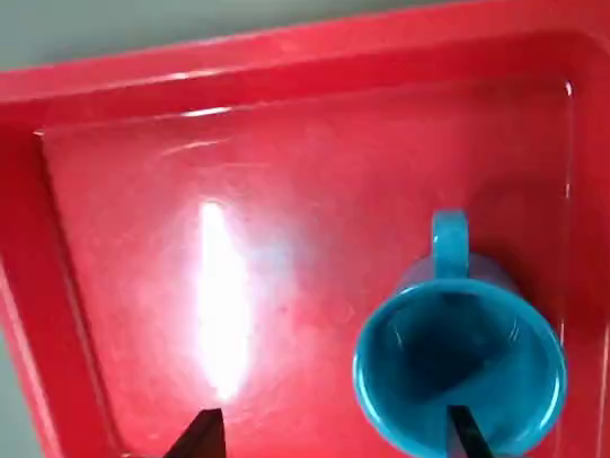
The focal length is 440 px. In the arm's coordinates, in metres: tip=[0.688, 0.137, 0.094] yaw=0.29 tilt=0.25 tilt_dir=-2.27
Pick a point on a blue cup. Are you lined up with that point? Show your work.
Blue cup: at (454, 340)
Where the gripper would land: (348, 393)
Gap right in the image ≈ 0.040 m
Gap up in the image ≈ -0.003 m
Image right, in the arm's axes = (cos(yaw), sin(yaw)) = (cos(0.29), sin(0.29)) = (0.958, 0.286)
Image up, in the arm's axes = (-sin(yaw), cos(yaw)) = (-0.286, 0.958)
Move = gap right · image right + gap up · image up = 0.040 · (0.958, 0.286) + (-0.003) · (-0.286, 0.958) = (0.039, 0.009) m
New position = tip + move = (0.688, 0.137) + (0.039, 0.009) = (0.727, 0.146) m
Distance to move = √(0.039² + 0.009²) = 0.040 m
Lined up (within 0.02 m)? 0.040 ≥ 0.02, so no
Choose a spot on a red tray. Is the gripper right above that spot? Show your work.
Red tray: at (217, 203)
Where the gripper would land: (348, 393)
Gap right in the image ≈ -0.087 m
Gap up in the image ≈ 0.065 m
Image right, in the arm's axes = (cos(yaw), sin(yaw)) = (cos(0.29), sin(0.29)) = (0.958, 0.286)
Image up, in the arm's axes = (-sin(yaw), cos(yaw)) = (-0.286, 0.958)
Move = gap right · image right + gap up · image up = -0.087 · (0.958, 0.286) + 0.065 · (-0.286, 0.958) = (-0.102, 0.037) m
New position = tip + move = (0.688, 0.137) + (-0.102, 0.037) = (0.586, 0.174) m
Distance to move = √((-0.102)² + 0.037²) = 0.109 m
Lined up (within 0.02 m)? 0.109 ≥ 0.02, so no
